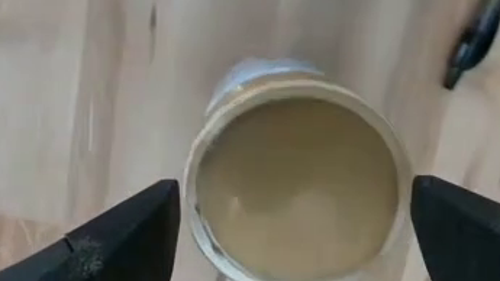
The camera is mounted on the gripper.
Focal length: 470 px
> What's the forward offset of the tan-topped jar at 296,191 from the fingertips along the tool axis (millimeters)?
15 millimeters
